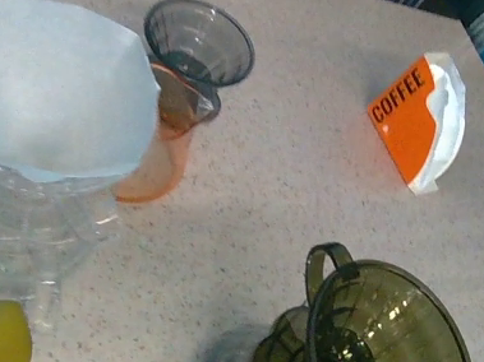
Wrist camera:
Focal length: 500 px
Sorting the olive dripper at 379,361 and the grey dripper at 198,42 by pixel x in descending order, which comes first, the grey dripper at 198,42 or the olive dripper at 379,361?
=> The olive dripper
For the olive dripper at 379,361 and the grey dripper at 198,42 to be equally far from the camera by moving only the grey dripper at 198,42, should the grey dripper at 198,42 go away from the camera or toward the camera?
=> Toward the camera
To switch this shot from landscape to portrait, suppose you rotate it a quarter turn to the left, counterclockwise. Would the olive dripper at 379,361 then sit above or below the grey dripper at 198,42?
=> Above
If the gripper always grabs whichever remaining object is closest to the camera, would it grab the white filter at 42,87 later than the grey dripper at 198,42?
=> No
If the robot collected items in top-down order as shown in the photo, which of the olive dripper at 379,361 or the grey dripper at 198,42 would be collected later?
=> The olive dripper
If y grows downward from the top of the photo, does the white filter at 42,87 have a bigger y than the olive dripper at 379,361?
=> No
